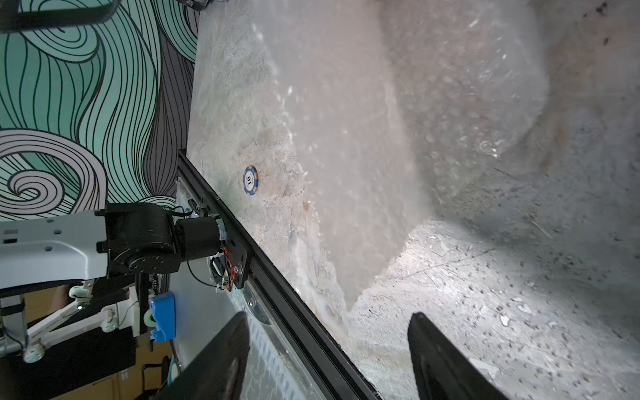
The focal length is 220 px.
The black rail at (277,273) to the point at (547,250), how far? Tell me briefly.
About 9.9in, straight-line.

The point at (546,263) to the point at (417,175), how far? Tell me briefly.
About 3.3in, straight-line.

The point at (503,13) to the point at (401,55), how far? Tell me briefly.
About 2.4in, straight-line.

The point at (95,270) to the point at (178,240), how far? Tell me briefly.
About 3.5in, straight-line.

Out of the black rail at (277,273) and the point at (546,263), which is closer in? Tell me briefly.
The point at (546,263) is in front.

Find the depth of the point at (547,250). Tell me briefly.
It's roughly 4.7in from the lens.

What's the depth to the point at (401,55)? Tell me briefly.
I'd estimate 6.6in.

